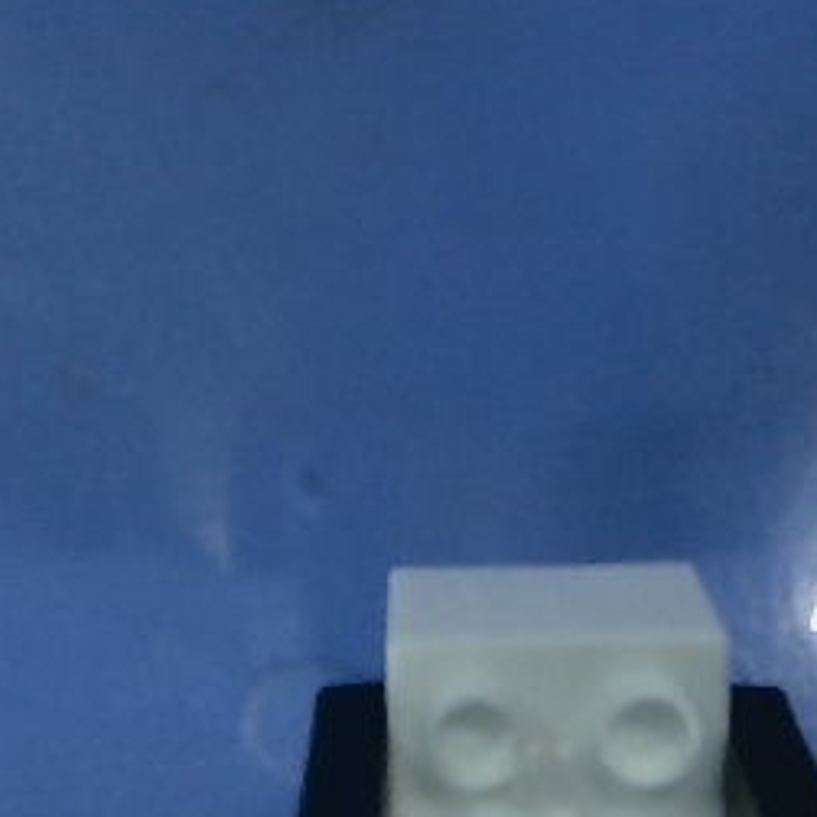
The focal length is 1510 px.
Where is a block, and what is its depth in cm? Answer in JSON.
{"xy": [558, 691], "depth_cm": 13.8}
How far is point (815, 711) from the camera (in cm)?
18.1
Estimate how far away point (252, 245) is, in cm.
17.4
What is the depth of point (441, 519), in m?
0.18
